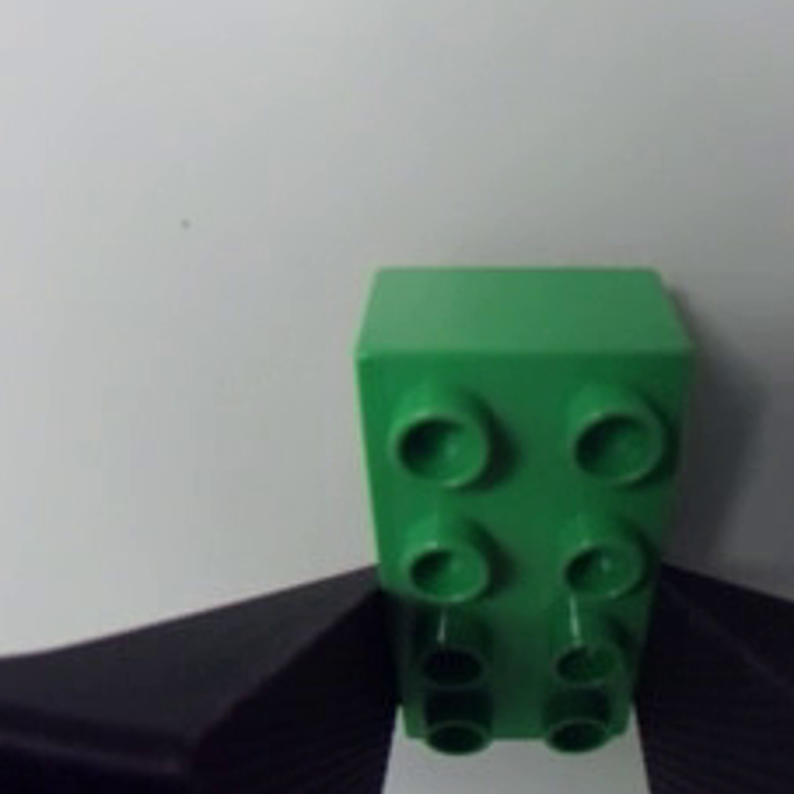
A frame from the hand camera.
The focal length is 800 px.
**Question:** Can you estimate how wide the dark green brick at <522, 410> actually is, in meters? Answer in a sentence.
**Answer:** To grasp the dark green brick at <522, 410>, the gripper must open about 0.032 m.

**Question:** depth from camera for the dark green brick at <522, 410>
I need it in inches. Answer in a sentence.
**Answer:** The dark green brick at <522, 410> has a depth from the camera of 3.0 in.

